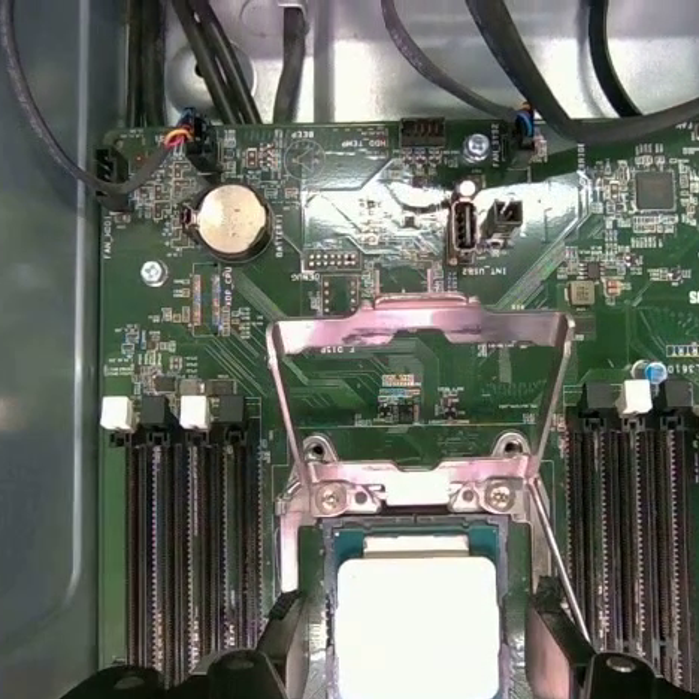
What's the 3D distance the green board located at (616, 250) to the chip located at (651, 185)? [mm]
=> 22 mm
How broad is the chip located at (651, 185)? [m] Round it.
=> Close to 0.01 m.
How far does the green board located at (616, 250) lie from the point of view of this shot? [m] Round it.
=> Approximately 0.17 m.
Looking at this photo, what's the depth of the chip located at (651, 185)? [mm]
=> The camera is 173 mm from the chip located at (651, 185).
